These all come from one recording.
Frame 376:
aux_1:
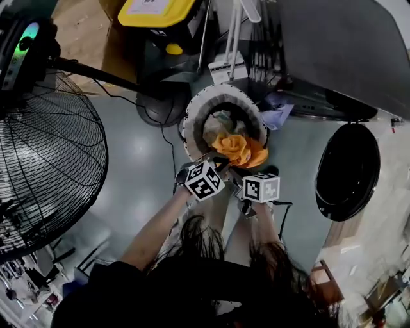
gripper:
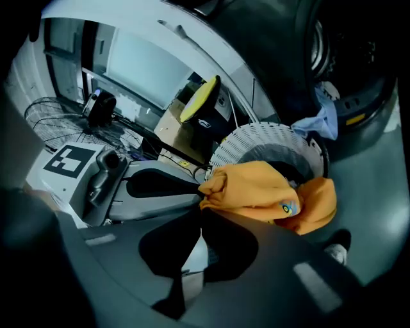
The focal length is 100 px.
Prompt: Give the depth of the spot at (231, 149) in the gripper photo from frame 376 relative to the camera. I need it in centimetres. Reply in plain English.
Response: The camera is separated from the spot at (231, 149) in the gripper photo from frame 376 by 43.4 centimeters.

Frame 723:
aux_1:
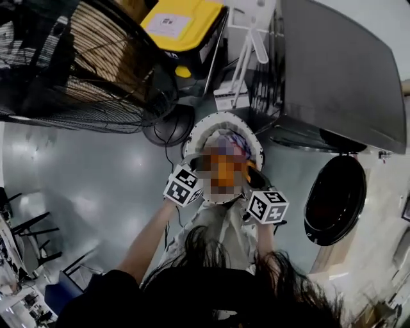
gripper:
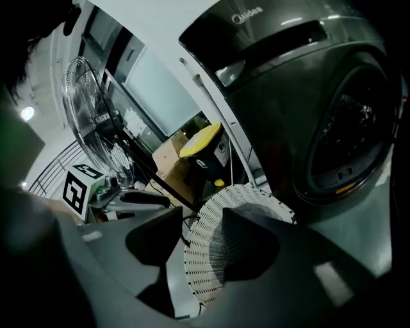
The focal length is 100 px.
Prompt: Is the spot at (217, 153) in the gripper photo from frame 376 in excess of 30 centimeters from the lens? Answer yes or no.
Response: Yes.

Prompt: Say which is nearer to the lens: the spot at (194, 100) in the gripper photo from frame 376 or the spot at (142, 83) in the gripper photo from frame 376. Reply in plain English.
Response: Weighing the spot at (194, 100) in the gripper photo from frame 376 against the spot at (142, 83) in the gripper photo from frame 376 for camera distance, the nearer is the spot at (194, 100) in the gripper photo from frame 376.

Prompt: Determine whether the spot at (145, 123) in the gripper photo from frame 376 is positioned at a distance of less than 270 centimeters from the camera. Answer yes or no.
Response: Yes.

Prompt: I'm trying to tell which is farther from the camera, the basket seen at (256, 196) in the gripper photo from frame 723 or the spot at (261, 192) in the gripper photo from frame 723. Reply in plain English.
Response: Of the basket seen at (256, 196) in the gripper photo from frame 723 and the spot at (261, 192) in the gripper photo from frame 723, the one with the larger depth is the basket seen at (256, 196) in the gripper photo from frame 723.

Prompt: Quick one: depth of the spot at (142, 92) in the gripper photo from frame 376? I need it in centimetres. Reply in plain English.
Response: The distance between the lens and the spot at (142, 92) in the gripper photo from frame 376 is 114.5 centimeters.

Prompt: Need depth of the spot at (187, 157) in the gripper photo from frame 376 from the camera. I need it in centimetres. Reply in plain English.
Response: Relative to the camera, the spot at (187, 157) in the gripper photo from frame 376 sits at a depth of 67.0 centimeters.

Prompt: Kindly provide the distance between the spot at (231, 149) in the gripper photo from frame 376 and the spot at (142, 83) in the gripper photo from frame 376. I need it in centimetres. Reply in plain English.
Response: Between the spot at (231, 149) in the gripper photo from frame 376 and the spot at (142, 83) in the gripper photo from frame 376, the distance is 156.9 centimeters.

